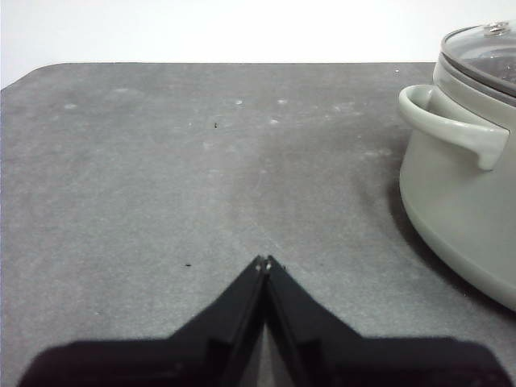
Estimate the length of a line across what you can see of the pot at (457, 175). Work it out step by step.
True size ~ 17.6 cm
Edge pixels: (457, 31), (457, 272)
Apparent size = 272 - 31 = 241 px
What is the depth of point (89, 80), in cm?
61.8
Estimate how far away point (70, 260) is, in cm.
27.9
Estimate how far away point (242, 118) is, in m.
0.496
